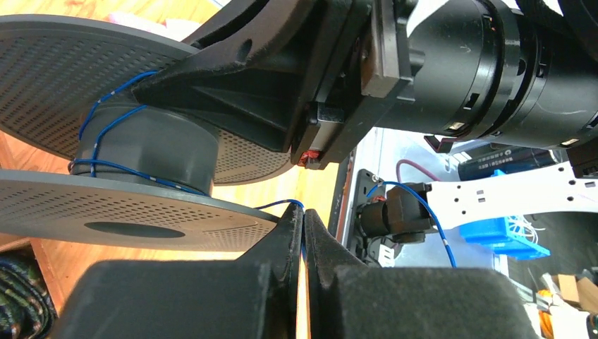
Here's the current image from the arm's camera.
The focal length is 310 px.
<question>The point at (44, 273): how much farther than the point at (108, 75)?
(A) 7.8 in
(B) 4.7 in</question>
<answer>(B)</answer>
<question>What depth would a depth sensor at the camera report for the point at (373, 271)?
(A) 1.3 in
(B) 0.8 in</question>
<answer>(A)</answer>
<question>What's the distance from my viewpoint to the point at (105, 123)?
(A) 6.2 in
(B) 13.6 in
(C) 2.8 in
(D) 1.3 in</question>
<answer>(A)</answer>
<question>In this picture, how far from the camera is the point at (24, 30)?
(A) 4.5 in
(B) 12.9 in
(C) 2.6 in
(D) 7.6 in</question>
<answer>(A)</answer>
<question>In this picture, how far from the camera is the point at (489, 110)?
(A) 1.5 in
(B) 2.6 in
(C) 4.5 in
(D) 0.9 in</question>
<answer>(C)</answer>
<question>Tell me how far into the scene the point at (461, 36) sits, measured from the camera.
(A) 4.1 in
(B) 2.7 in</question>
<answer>(A)</answer>
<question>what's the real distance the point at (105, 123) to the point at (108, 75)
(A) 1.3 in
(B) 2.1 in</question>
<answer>(A)</answer>
